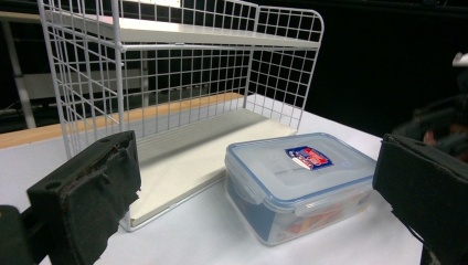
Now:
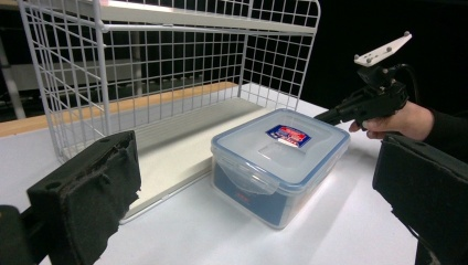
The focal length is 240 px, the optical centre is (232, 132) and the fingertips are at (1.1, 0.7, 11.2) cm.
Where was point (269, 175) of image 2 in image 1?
[261, 186]
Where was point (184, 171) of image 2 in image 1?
[192, 180]
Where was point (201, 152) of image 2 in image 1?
[208, 162]
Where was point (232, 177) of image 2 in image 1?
[235, 184]
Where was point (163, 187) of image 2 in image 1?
[171, 195]
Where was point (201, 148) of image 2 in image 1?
[208, 158]
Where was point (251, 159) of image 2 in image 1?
[254, 169]
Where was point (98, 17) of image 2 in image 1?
[118, 38]
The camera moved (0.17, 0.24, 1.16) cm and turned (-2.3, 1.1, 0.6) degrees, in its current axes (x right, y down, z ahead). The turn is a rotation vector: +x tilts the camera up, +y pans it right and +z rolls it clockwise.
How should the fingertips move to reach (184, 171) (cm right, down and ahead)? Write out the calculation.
Match in image 1: (192, 180)
Lens distortion: small
With the camera's turn undone = (192, 180) rotated by (2.3, -1.1, -0.6) degrees = (188, 171)
Disparity in x = 188 - 184 = 4 px, too small to triangulate
Estimated depth ≈ 31.3 cm
Right of the camera = (x - centre x) × depth / focal length = (184 - 232) × 31.3 / 240 = -6.3 cm
Down from the camera = (y - centre y) × depth / focal length = (171 - 132) × 31.3 / 240 = 5.1 cm
Offset = (right, down, depth) - fingertips = (-6.3, 5.1, 31.3) - (1.1, 0.7, 11.2) = (-7.4, 4.4, 20.1) cm
Is that point where the fingertips would close? no
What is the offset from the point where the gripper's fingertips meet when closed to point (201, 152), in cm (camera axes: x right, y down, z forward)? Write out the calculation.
Match in image 1: (208, 162)
Lens distortion: small
With the camera's turn undone = (208, 162) rotated by (2.3, -1.1, -0.6) degrees = (204, 153)
Disparity in x = 204 - 201 = 3 px, too small to triangulate
Estimated depth ≈ 35.7 cm
Right of the camera ≈ -4.7 cm
Down from the camera ≈ 3.1 cm
Offset = (right, down, depth) - fingertips = (-4.7, 3.1, 35.7) - (1.1, 0.7, 11.2) = (-5.8, 2.4, 24.5) cm
Is that point where the fingertips would close? no
